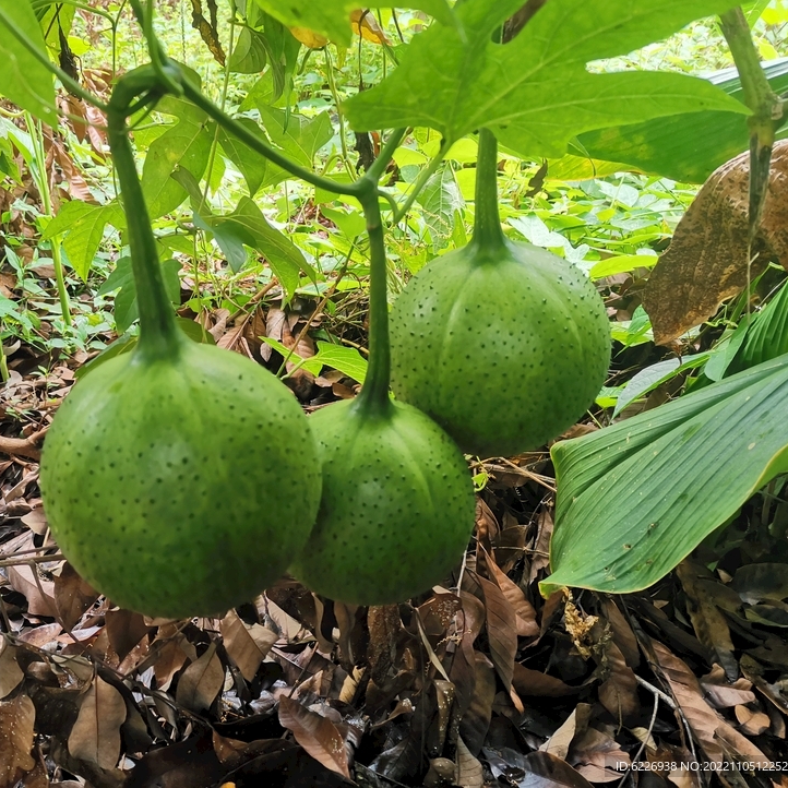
Compared to 4 cm, is the round green fruit at (179, 480) wider? Yes or no?
yes
Please work out how wide the green stalk at (141, 238) is. (in centimetres) Tell me briefly.
I'd put it at 0.9 cm.
depth from camera for the green stalk at (141, 238)
(in centimetres) Tell me briefly.
32.4 cm from the camera.
